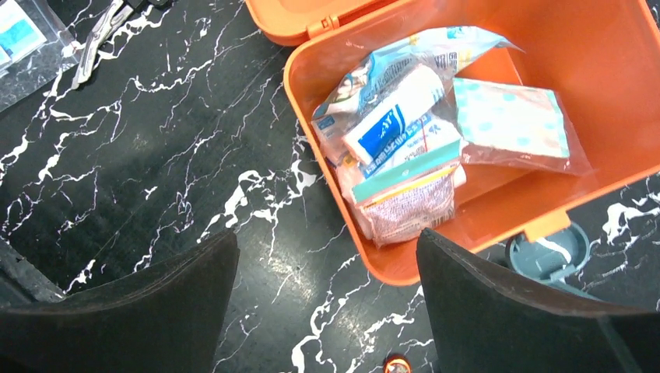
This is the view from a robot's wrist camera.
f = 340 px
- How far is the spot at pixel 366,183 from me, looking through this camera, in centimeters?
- About 22.4cm.
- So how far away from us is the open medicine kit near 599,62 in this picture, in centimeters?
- About 23.7cm.
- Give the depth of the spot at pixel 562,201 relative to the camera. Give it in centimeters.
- About 20.6cm.
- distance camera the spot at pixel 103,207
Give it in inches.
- About 12.9in.
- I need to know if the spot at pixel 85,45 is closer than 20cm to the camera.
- No.
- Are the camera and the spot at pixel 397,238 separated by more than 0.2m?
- Yes.
